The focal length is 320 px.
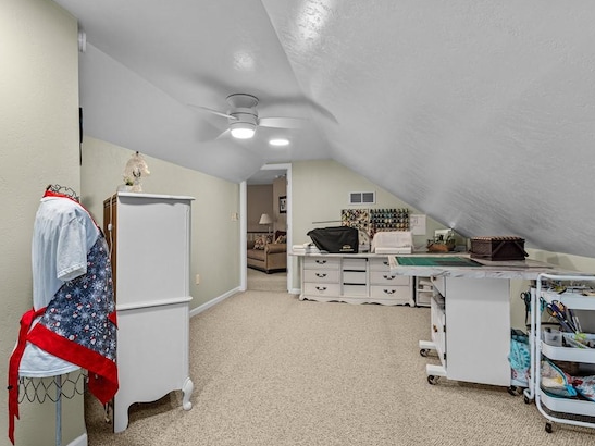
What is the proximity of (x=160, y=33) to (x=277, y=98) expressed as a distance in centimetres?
113

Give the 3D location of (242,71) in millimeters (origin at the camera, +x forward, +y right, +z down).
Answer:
(2155, -383, -1032)

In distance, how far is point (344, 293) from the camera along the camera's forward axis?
15.4 feet

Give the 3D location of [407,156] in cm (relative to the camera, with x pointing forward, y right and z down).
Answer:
(247, 82, -50)

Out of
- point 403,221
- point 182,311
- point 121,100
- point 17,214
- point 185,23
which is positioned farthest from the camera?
point 403,221

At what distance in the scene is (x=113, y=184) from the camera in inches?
108

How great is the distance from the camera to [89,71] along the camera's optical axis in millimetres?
1970

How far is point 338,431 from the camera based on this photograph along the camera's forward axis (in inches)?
70.5

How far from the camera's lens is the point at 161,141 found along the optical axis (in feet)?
10.1

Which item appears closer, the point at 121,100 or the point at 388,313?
the point at 121,100

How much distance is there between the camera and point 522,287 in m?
3.03

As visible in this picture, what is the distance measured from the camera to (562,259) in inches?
99.5

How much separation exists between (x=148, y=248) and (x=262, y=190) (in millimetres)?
7567

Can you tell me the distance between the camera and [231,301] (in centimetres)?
466

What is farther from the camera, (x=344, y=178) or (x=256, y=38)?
(x=344, y=178)

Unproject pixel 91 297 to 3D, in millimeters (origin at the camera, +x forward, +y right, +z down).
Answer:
(1274, -859, 311)

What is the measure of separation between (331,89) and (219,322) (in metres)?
2.84

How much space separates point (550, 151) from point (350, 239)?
344 centimetres

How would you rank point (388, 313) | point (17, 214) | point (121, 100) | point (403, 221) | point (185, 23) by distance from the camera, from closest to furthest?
point (17, 214) < point (185, 23) < point (121, 100) < point (388, 313) < point (403, 221)

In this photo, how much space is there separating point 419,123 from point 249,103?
148cm

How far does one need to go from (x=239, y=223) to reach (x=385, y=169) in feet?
9.27

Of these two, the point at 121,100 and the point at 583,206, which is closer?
the point at 583,206

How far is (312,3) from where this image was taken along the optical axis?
1.22 meters
